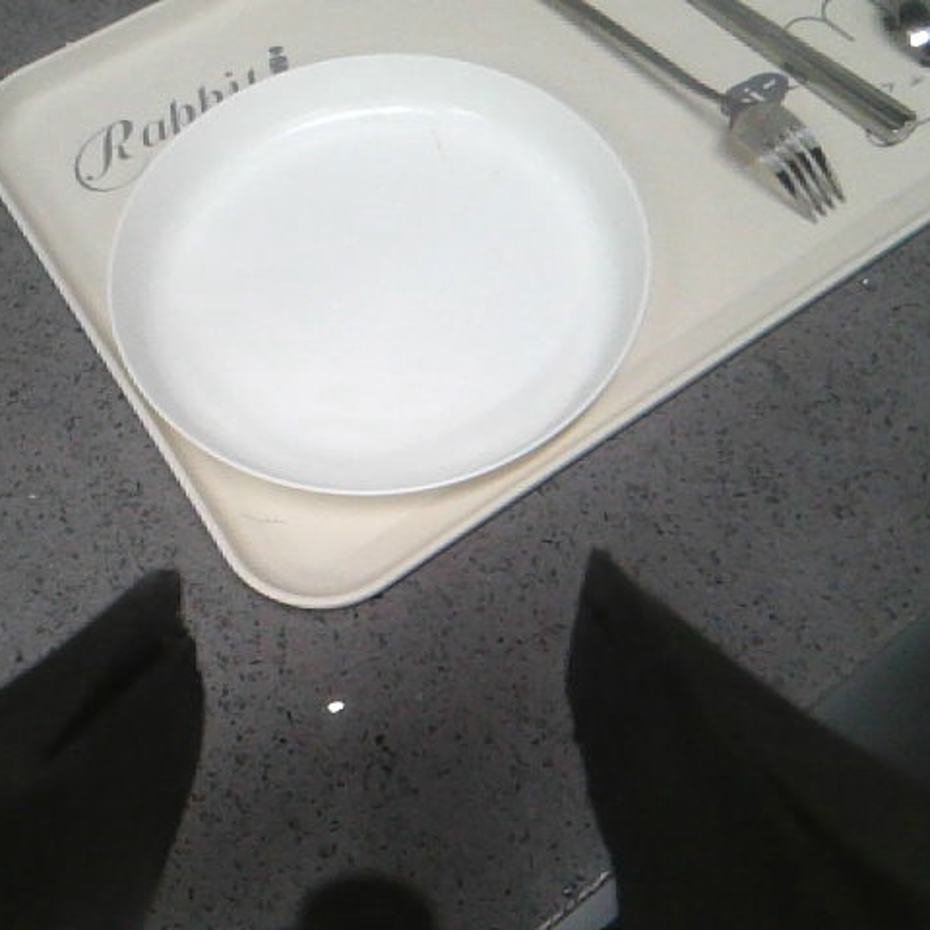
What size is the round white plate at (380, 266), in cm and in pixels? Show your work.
Real size ≈ 18.0 cm
Edge pixels: (111, 274), (648, 274)
Apparent size = 648 − 111 = 537 px
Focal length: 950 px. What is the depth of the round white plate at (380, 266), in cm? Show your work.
Depth = focal length × real size / apparent size = 950 × 18.0 / 537 = 31.8 cm
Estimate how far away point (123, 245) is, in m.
0.33
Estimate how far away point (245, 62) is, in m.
0.39
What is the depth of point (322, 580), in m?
0.29
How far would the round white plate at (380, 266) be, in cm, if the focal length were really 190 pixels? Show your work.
Depth = focal length × real size / apparent size = 190 × 18.0 / 537 = 6.4 cm
